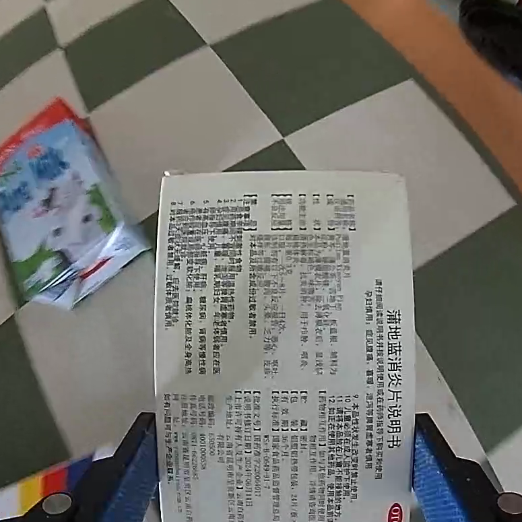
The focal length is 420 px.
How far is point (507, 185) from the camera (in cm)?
16.5
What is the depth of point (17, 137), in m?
0.16
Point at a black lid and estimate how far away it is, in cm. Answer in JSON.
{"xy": [521, 50], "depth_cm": 16.5}
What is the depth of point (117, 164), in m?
0.18
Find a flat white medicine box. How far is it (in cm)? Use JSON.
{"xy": [282, 340], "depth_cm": 10.7}
